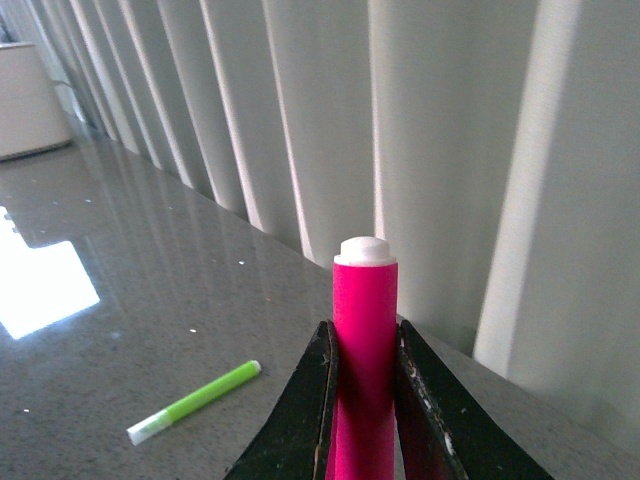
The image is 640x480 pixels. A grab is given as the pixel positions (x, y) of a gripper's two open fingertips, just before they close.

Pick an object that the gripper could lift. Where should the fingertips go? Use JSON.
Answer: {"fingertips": [[193, 384], [216, 416]]}

